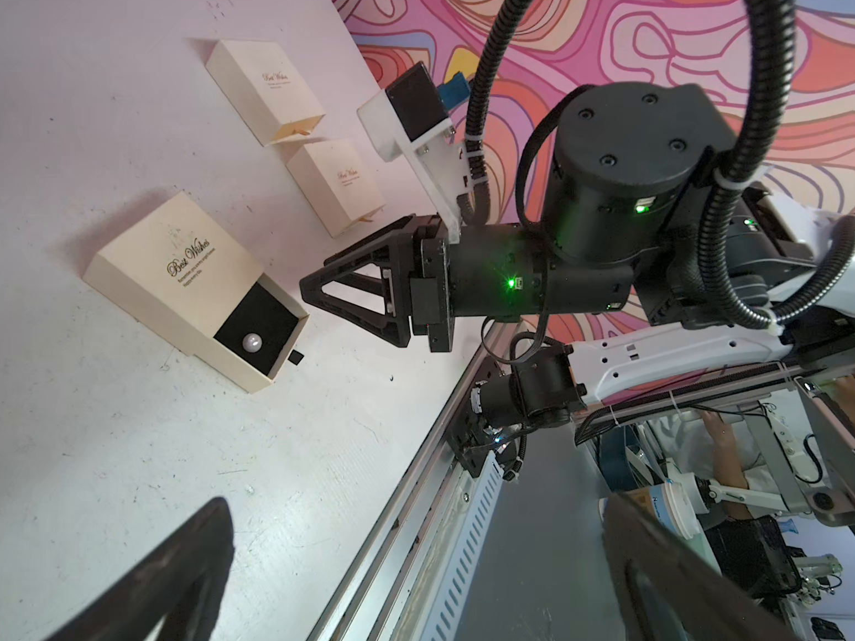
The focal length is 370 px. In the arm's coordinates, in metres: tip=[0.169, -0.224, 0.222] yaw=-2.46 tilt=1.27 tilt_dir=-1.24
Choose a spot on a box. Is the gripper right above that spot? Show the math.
Box: at (176, 272)
Going straight down, the gripper lands at: (135, 567)
Gap right in the picture ~ -0.048 m, after correcting for the viewing angle (in raw pixels, the point is right of the landing spot)
Gap up in the picture ~ 0.152 m
Picture right, in the arm's axes = (cos(yaw), sin(yaw)) = (cos(-2.46), sin(-2.46)) = (-0.777, -0.630)
Picture up, in the arm's axes = (-sin(yaw), cos(yaw)) = (0.630, -0.777)
Move = gap right * picture right + gap up * picture up = -0.048 * (-0.777, -0.630) + 0.152 * (0.630, -0.777) = (0.133, -0.088) m
Target = tip + move = (0.169, -0.224) + (0.133, -0.088) = (0.302, -0.312) m
Length of the move = sqrt(0.133**2 + (-0.088)**2) = 0.159 m
Lined up (within 0.02 m)? 0.159 >= 0.02, so no
